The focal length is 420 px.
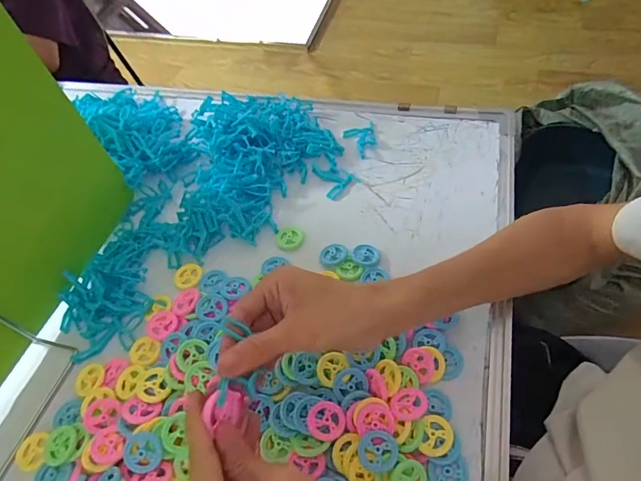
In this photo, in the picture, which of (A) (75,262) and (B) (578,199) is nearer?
(A) (75,262)

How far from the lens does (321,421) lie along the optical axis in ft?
1.093

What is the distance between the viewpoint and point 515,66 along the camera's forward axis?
137.0cm

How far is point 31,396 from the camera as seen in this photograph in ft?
1.337

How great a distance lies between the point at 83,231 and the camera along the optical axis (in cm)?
47.7

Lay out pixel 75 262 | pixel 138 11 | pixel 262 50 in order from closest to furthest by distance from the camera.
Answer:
pixel 75 262 < pixel 262 50 < pixel 138 11

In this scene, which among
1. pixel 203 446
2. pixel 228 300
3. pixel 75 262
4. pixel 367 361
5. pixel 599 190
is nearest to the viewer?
pixel 203 446

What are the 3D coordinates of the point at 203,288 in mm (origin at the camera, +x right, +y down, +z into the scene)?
(-120, 50, 446)

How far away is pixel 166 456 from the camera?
0.334m

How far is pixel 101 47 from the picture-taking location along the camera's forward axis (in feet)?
3.405

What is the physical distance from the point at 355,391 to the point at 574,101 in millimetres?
842

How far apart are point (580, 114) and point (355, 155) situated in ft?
1.923

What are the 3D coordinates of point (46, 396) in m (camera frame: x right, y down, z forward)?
(-0.249, 0.143, 0.403)

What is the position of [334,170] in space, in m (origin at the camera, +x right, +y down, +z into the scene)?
(0.018, -0.086, 0.514)

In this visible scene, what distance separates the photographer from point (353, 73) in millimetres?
1465

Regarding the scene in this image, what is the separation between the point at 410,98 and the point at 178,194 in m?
1.130

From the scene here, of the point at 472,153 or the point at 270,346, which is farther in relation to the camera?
the point at 472,153

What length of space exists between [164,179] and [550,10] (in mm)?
1614

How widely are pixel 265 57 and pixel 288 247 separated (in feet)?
4.145

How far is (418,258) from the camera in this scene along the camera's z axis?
0.433 metres

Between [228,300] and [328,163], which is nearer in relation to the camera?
[228,300]

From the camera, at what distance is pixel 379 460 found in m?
0.308

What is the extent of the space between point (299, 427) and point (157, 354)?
160 mm
